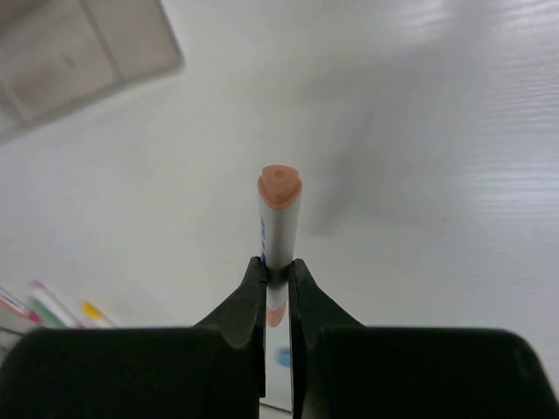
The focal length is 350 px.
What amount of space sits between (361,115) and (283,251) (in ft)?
0.394

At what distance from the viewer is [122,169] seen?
1.066 feet

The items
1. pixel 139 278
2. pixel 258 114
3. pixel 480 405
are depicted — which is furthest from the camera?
pixel 139 278

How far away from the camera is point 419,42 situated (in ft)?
0.586

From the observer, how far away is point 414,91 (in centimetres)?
19.1

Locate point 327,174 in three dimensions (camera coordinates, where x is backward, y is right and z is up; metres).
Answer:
(-0.240, 0.029, 0.028)

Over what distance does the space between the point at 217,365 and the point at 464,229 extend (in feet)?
0.704

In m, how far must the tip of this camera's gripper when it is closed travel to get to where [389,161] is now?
0.111

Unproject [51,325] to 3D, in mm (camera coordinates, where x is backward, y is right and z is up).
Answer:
(-595, -411, -195)

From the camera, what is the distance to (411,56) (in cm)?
18.3

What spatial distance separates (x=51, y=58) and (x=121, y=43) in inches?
3.40

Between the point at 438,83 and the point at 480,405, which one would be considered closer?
the point at 480,405

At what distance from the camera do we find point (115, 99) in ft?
0.929

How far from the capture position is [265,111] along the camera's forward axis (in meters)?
0.234

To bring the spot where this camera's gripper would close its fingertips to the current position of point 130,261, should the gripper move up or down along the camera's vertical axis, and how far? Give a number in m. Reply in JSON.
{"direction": "down", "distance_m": 0.035}

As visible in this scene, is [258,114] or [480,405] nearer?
[480,405]

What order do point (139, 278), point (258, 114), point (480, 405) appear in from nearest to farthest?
point (480, 405) → point (258, 114) → point (139, 278)

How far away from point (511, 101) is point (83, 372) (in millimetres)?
211

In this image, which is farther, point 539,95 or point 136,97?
point 136,97

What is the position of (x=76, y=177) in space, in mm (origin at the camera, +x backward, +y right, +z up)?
(-361, -222, 38)

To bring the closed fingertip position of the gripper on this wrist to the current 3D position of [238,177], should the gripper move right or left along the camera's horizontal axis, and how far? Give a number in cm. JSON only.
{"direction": "left", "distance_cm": 3.4}

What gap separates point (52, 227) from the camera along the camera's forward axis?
43.8cm

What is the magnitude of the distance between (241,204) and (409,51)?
0.166m

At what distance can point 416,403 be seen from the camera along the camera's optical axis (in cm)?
3.0

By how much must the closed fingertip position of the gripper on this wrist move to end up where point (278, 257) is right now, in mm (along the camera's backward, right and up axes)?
(19, 0, 5)

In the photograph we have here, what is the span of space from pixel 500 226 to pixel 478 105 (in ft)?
0.254

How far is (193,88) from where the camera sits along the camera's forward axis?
9.77 inches
